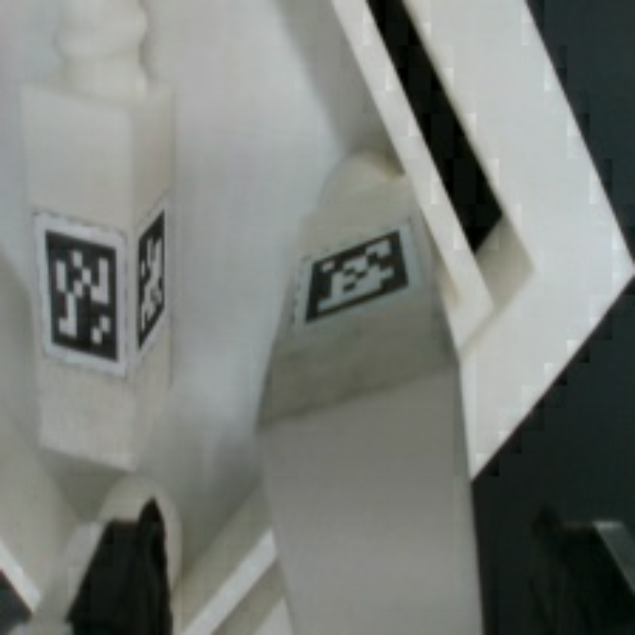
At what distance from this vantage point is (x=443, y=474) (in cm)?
6.4

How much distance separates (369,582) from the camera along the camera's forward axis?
0.226ft

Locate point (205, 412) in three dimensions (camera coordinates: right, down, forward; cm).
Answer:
(-4.4, 2.1, 16.9)

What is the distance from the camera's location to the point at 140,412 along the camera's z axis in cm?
14.1

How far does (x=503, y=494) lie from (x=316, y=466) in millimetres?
129

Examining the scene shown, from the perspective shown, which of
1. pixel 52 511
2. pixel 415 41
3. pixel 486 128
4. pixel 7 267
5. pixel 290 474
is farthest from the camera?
pixel 52 511

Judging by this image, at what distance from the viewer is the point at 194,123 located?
0.147m

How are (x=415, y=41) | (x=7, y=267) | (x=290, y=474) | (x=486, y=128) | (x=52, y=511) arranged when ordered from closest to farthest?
(x=290, y=474) → (x=486, y=128) → (x=415, y=41) → (x=7, y=267) → (x=52, y=511)

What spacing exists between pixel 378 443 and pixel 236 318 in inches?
4.09

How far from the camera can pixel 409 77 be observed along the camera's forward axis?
0.138 meters

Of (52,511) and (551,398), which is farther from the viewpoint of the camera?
(52,511)

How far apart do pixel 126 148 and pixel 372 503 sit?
9.1 cm

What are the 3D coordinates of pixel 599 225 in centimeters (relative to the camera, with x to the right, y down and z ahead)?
(7.5, -1.3, 12.2)

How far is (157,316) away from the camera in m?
0.150

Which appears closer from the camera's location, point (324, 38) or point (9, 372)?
point (324, 38)

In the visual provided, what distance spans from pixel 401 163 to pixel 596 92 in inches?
2.49

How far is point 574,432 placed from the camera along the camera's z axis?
16.4 centimetres

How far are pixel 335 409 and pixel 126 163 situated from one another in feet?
0.282

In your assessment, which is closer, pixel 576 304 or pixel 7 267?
pixel 576 304

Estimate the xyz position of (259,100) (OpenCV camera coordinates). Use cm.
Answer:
(-2.0, -3.8, 14.4)

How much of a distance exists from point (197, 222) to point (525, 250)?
0.104 metres

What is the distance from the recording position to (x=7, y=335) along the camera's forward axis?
16.6 centimetres

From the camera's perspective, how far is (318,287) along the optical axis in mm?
95
